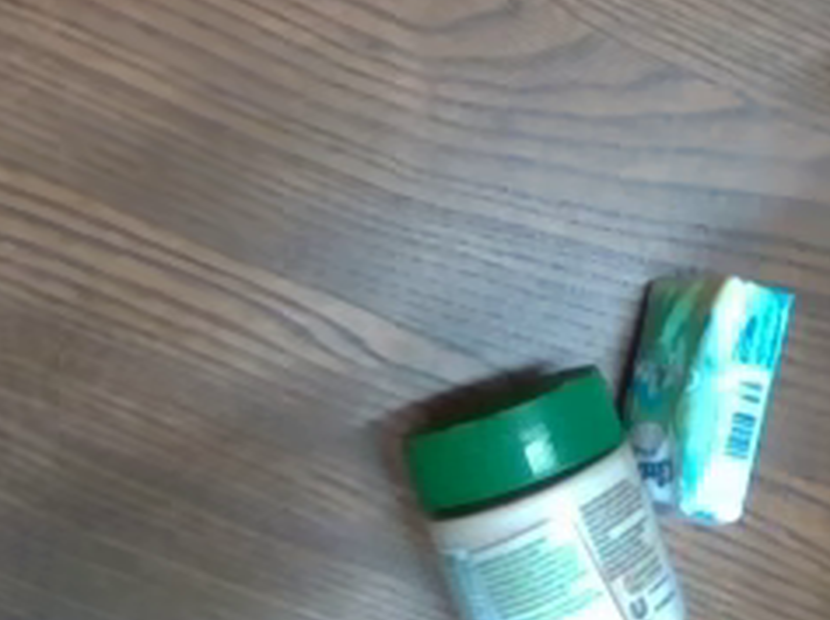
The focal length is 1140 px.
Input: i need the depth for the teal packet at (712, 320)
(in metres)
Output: About 0.355 m.
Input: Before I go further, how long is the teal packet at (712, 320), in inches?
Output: About 2.8 in.
